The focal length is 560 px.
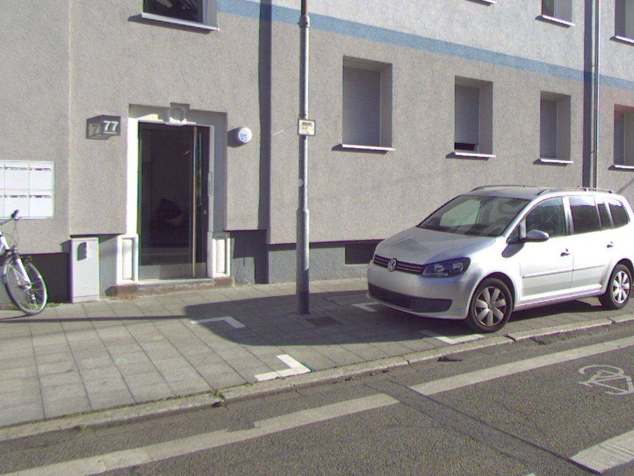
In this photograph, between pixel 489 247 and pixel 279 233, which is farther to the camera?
pixel 279 233

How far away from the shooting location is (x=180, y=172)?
12597 millimetres

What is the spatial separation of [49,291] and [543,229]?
608cm

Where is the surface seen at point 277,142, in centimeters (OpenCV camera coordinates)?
(-61, -143, 876)

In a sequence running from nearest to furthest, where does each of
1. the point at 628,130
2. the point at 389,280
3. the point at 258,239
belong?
the point at 389,280
the point at 258,239
the point at 628,130

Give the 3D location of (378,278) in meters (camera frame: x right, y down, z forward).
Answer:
(0.75, 0.47, 6.80)

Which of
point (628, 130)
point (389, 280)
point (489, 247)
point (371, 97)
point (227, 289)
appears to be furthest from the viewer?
point (628, 130)

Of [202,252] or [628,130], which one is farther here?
[628,130]

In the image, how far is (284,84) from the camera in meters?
8.75

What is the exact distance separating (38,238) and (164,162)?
6811mm

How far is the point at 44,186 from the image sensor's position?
730 centimetres

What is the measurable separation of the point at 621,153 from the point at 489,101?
16.6ft

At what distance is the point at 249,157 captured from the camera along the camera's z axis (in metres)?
8.66

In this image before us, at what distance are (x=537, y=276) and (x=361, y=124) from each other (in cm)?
449

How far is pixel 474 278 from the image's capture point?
20.1ft

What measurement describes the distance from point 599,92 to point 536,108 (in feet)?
7.11

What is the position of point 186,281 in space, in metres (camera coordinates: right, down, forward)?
(-1.88, 0.59, 8.36)

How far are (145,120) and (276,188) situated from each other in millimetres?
2150

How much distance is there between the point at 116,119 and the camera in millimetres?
7683

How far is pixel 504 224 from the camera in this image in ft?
22.0

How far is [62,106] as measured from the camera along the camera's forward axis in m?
7.33

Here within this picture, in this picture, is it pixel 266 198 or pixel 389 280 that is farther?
pixel 266 198

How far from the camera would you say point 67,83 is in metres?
7.33
